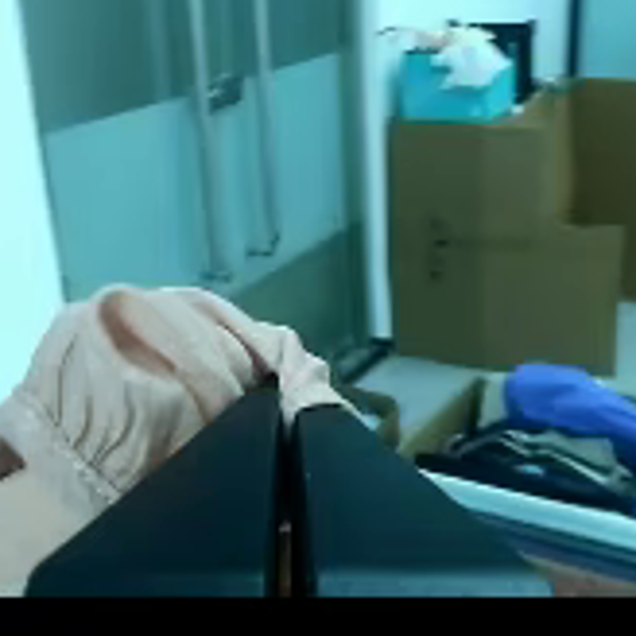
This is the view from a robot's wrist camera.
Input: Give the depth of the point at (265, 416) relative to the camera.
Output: It's 0.142 m away.
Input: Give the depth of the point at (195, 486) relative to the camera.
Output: It's 0.116 m away.
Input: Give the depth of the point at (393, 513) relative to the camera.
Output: It's 0.113 m away.
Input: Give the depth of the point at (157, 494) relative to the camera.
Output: It's 0.113 m away.
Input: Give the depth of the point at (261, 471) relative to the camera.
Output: It's 0.123 m away.
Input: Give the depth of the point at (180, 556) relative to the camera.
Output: It's 0.099 m away.
